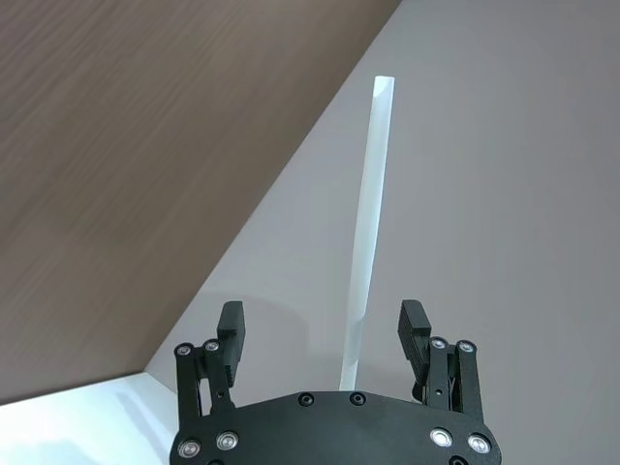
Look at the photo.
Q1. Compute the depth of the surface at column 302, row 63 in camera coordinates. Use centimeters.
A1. About 59.9 cm.

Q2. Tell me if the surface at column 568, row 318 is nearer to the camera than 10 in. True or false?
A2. False.

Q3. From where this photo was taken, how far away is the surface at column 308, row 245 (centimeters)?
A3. About 75.1 cm.

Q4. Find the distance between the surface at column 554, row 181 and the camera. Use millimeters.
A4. About 645 mm.

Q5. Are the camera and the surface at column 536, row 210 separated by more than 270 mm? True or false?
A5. True.

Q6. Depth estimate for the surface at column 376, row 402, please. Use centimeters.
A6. About 12.9 cm.

